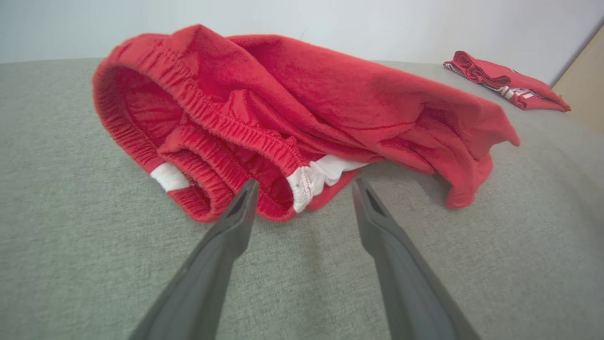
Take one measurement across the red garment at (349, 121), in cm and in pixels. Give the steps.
Actual size ≈ 24.7 cm
Opposite edges: (102, 123), (508, 121)
Apparent size = √((508 - 102)² + (123 - 121)²) = 406 px
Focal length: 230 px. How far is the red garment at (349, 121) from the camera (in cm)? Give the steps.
Depth = focal length · actual size / apparent size = 230 · 24.7 / 406 = 14.0 cm
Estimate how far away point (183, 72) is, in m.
0.11
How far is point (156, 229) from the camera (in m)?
0.13
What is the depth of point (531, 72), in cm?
88.0
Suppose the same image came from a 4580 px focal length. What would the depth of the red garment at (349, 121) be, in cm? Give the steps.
Depth = focal length · actual size / apparent size = 4580 · 24.7 / 406 = 278.6 cm
